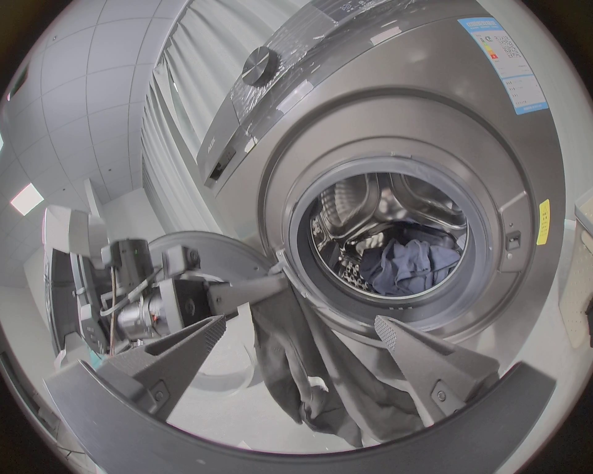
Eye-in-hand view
Operator: Nearer to camera: the point at x=250, y=231, or the point at x=384, y=195?
Robot: point at x=250, y=231
Operator: How far into the scene is the point at x=371, y=234, counting from the camera? (in inches)
Robot: 20.0
Operator: What's the z-distance of the point at x=180, y=192 from the camera? (in inches)
Robot: 55.1
Operator: What depth would a depth sensor at the camera report for the point at x=201, y=217? (in inches)
Robot: 53.1
Operator: I want the one farther from the camera, the point at x=383, y=168 or the point at x=178, y=133.
Robot: point at x=178, y=133
Operator: how far away is the point at x=201, y=217 from the point at x=383, y=168
(in inches)
Robot: 61.0
Operator: distance from the point at x=180, y=192 to the point at x=178, y=133? (in inches)
Robot: 23.0
